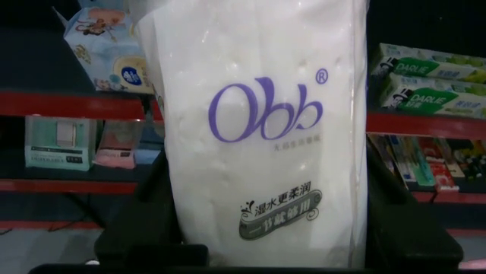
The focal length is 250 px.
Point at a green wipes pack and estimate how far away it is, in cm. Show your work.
Position in the image: (426, 96)
Endpoints: (432, 113), (436, 79)
Span in the image = √((436 - 432)² + (113 - 79)²) = 34 px
Real span ≈ 6.2 cm
Depth = focal length × real span / span in the image = 250 × 6.2 / 34 = 45.6 cm
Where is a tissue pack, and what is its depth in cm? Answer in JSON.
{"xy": [59, 137], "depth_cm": 73.7}
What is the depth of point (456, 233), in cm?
111.5
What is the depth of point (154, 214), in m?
0.078
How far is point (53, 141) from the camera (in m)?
0.737
